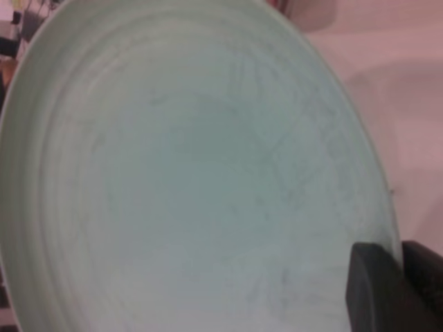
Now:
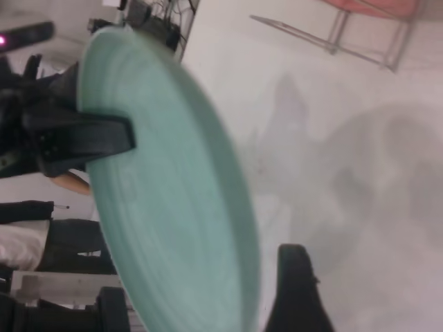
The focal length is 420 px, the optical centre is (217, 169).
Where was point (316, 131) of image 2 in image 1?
hidden
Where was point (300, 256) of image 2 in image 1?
on the gripper
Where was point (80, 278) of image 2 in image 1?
out of view
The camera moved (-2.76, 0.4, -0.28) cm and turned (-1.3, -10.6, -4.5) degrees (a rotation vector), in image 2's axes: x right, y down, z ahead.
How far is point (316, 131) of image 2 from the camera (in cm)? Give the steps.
Match in image 1: hidden, so can't triangulate
Depth by eye ≈ 41.4 cm
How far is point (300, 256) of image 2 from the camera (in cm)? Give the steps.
Match in image 1: it moves with the camera, so can't triangulate
Depth by eye ≈ 11.5 cm
